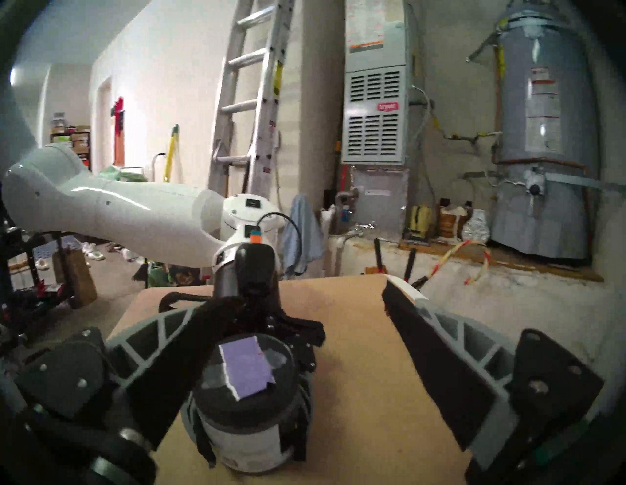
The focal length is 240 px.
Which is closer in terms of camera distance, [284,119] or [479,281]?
[479,281]

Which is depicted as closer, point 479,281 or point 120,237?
point 120,237

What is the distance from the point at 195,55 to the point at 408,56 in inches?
72.60

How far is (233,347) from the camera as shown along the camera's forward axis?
153mm

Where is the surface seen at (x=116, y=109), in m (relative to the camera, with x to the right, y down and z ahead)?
(-2.570, -1.695, 2.663)

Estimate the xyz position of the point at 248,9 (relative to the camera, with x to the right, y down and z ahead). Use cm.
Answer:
(-41.9, -156.6, 136.3)

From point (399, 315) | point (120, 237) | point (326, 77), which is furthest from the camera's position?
point (326, 77)

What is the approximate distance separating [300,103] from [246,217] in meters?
1.371

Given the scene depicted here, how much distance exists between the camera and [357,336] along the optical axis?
302 millimetres

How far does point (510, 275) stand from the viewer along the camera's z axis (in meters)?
1.012

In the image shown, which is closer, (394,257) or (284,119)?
(394,257)

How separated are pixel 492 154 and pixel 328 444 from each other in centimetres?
168.7

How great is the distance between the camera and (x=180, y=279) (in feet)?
6.170

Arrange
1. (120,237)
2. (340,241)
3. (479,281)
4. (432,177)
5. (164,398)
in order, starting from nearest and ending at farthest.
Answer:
(164,398) → (120,237) → (479,281) → (340,241) → (432,177)

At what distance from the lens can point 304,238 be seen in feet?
4.120

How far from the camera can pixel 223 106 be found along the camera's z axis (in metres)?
1.384

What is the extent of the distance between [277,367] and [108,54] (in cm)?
493.8

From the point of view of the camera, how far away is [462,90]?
1532 mm

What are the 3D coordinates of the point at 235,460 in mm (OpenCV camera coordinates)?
(-46, 141, 123)

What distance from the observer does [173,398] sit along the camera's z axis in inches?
2.40

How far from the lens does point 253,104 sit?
123.5 centimetres

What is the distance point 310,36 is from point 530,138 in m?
1.426

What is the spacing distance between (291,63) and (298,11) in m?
0.350
